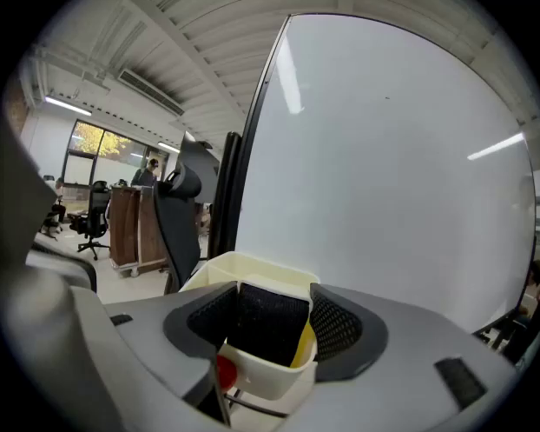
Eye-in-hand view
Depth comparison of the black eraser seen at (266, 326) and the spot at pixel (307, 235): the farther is the spot at pixel (307, 235).
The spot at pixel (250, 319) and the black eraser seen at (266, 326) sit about 1.3 centimetres from each other.
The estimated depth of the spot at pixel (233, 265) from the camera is 16.3 centimetres.
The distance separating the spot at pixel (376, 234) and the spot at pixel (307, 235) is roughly 8.6 centimetres.
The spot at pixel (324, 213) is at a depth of 15.1 centimetres.
